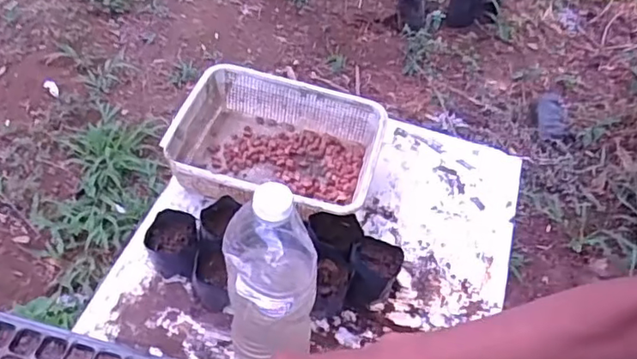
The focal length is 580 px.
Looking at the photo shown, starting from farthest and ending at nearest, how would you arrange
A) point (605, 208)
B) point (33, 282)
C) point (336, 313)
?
point (605, 208), point (33, 282), point (336, 313)

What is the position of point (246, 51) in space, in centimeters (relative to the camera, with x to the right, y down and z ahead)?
(-28.3, -50.3, 228.4)

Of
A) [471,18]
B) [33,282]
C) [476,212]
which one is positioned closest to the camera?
[476,212]

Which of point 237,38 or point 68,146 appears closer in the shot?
point 68,146

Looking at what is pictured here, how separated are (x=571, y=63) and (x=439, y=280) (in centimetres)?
182.4

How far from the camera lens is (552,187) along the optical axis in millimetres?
1748

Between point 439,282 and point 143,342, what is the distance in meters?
0.391

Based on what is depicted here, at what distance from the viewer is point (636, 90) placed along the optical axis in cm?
206.6

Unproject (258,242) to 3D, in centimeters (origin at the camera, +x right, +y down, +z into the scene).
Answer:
(-5.0, 5.3, 48.5)

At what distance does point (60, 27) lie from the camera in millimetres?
2129

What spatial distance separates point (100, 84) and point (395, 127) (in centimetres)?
142.5

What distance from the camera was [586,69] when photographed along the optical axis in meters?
2.266

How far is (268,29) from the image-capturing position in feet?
7.763

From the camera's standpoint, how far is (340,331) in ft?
2.388

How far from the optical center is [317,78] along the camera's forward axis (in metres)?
2.175

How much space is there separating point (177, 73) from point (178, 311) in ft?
5.099

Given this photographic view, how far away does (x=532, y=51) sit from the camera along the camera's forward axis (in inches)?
90.63

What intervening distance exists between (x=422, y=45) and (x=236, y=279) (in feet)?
5.978

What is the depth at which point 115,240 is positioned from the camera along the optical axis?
1.608m

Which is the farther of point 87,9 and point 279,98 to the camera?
point 87,9

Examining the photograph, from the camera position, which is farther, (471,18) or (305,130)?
(471,18)

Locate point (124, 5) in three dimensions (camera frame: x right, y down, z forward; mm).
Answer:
(-786, -706, 2351)

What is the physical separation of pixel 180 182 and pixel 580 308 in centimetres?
56.9
